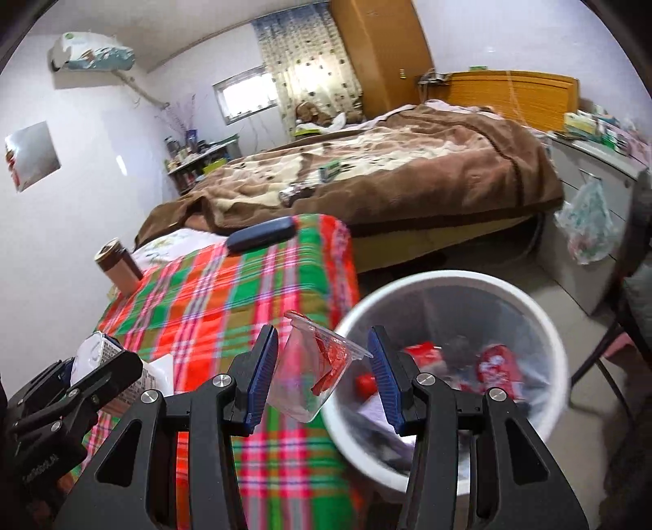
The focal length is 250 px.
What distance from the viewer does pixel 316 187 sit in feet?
2.696

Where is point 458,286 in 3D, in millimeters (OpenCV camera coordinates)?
(164, 20, 264)

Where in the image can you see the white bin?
[542, 326]

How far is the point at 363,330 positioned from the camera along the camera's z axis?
0.881 feet

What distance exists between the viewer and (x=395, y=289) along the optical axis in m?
0.278

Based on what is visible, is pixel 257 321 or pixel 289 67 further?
pixel 289 67

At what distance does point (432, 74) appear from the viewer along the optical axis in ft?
4.518

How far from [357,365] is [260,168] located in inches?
50.23

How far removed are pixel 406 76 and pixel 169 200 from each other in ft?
7.959

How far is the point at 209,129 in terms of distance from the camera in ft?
7.486

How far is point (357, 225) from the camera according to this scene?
665mm

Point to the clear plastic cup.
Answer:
(311,373)

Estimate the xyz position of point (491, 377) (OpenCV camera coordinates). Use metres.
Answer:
(0.168, 0.105, 0.186)

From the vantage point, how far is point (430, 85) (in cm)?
146.6

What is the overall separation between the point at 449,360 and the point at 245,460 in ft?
0.795

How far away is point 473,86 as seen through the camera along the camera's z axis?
1068 millimetres

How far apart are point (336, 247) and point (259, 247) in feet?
0.538

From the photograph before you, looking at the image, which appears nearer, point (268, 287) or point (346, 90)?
point (268, 287)

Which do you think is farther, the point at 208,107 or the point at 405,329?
the point at 208,107
